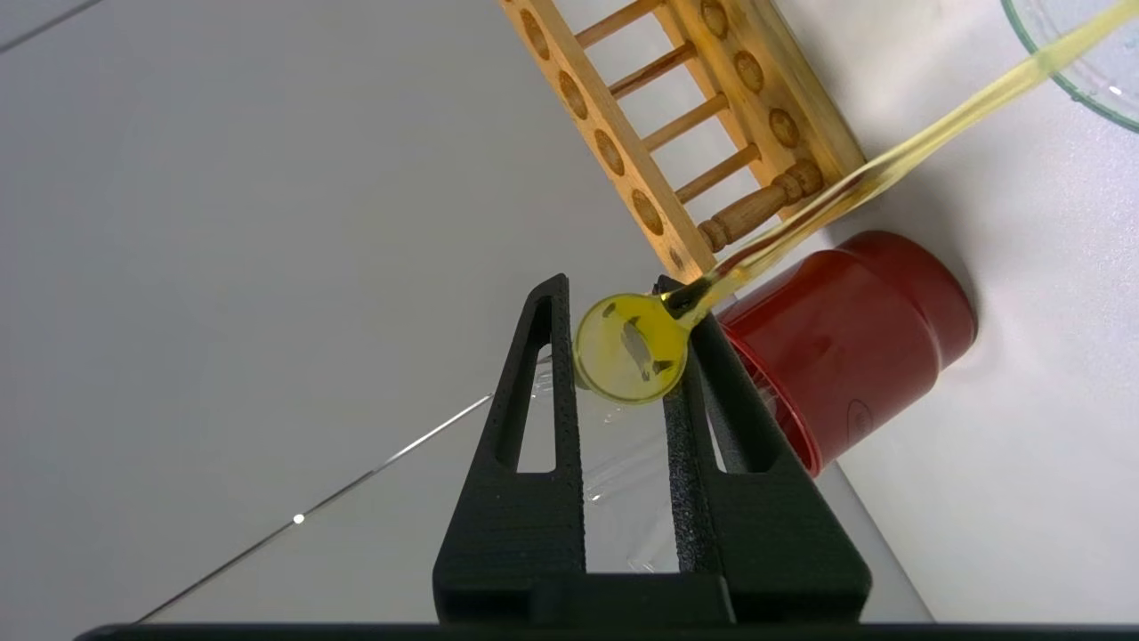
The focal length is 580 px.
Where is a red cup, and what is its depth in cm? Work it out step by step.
Location: (852, 328)
Opposite edges: (806, 258), (903, 409)
Span in the image = sqrt((903 - 806)^2 + (409 - 258)^2) = 179 px
True span ≈ 7.5 cm
Distance from the camera = focal length * true span / span in the image = 580 * 7.5 / 179 = 24.3 cm
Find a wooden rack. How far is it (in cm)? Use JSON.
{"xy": [737, 52], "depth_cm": 25.4}
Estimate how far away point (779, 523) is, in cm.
7.3
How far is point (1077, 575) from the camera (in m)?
0.278
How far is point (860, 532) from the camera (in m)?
0.480
